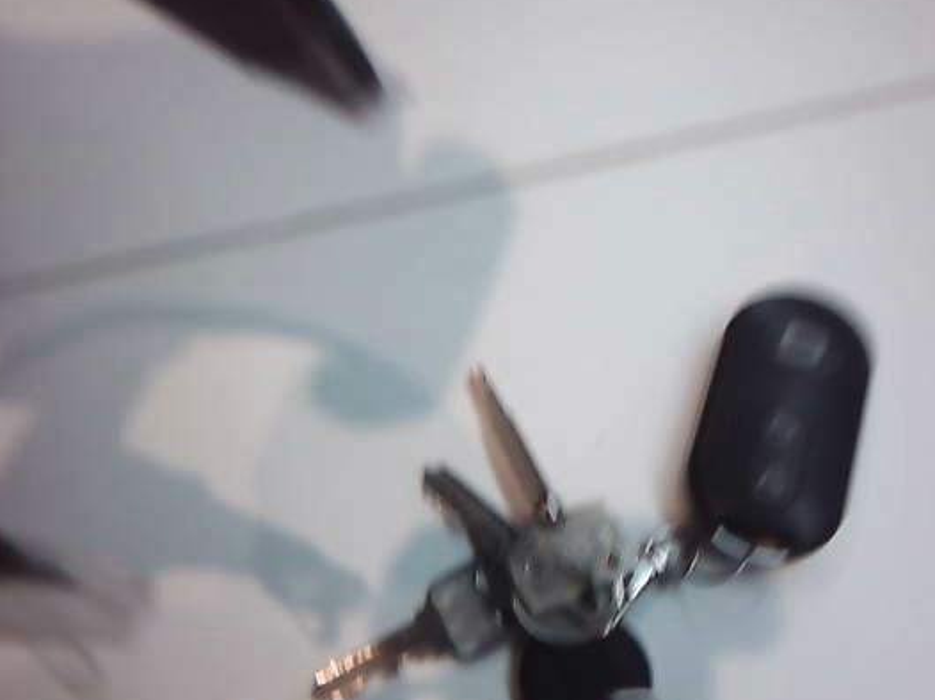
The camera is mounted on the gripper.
the fob at (777,436) len	2.5 inches
3D distance between the fob at (777,436) and the thin key at (457,626)	3.2 inches
width across the fob at (777,436)	1.4 inches
